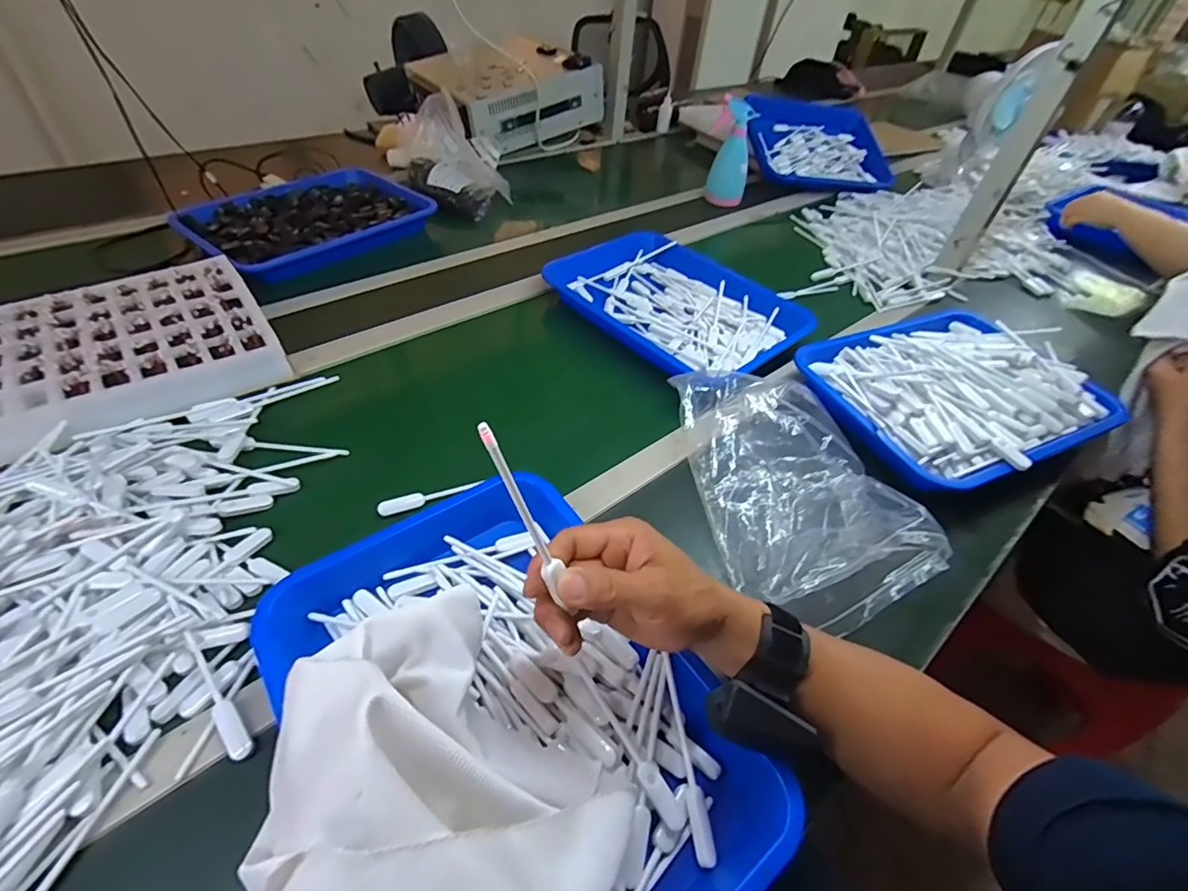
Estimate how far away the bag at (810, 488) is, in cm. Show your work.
Opposite edges: (668, 380), (888, 606)
True size ≈ 33.7 cm
Size in pixels = √((888 - 668)² + (606 - 380)²) = 315 px
Focal length ≈ 520 px
Depth = focal length · true size / size in pixels = 520 · 33.7 / 315 = 55.6 cm
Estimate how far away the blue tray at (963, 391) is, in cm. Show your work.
Opposite edges: (796, 356), (1128, 419)
True size ≈ 44.4 cm
Size in pixels = √((1128 - 796)² + (419 - 356)²) = 338 px
Depth = focal length · true size / size in pixels = 520 · 44.4 / 338 = 68.3 cm
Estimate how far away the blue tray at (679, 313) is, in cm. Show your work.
Opposite edges: (564, 256), (771, 362)
True size ≈ 35.7 cm
Size in pixels = √((771 - 564)² + (362 - 256)²) = 233 px
Depth = focal length · true size / size in pixels = 520 · 35.7 / 233 = 79.7 cm
